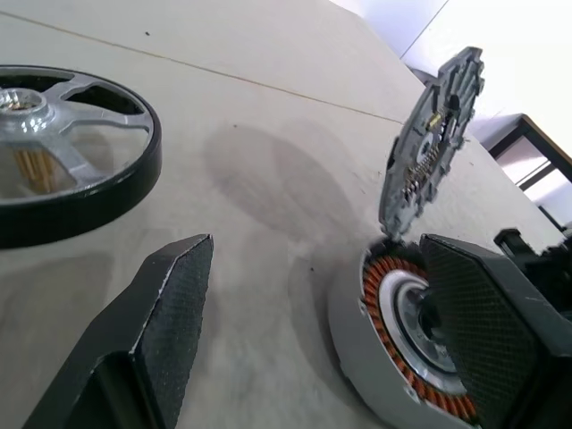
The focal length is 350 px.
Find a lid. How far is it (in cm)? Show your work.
Pixel: (430, 138)
Opposite edges: (383, 230), (477, 48)
Size in the image = sqrt((477 - 383)**2 + (230 - 48)**2) = 205 px
Physical size ~ 8.8 cm
Depth = focal length * physical size / size in the image = 350 * 8.8 / 205 = 15.0 cm
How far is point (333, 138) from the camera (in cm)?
30.1
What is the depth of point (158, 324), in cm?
6.4
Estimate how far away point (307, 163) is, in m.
0.25
